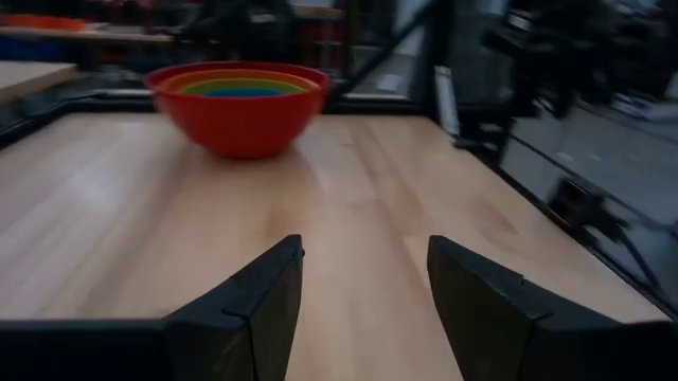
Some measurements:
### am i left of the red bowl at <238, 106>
no

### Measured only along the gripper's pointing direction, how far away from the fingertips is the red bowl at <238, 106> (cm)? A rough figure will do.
Approx. 33 cm.

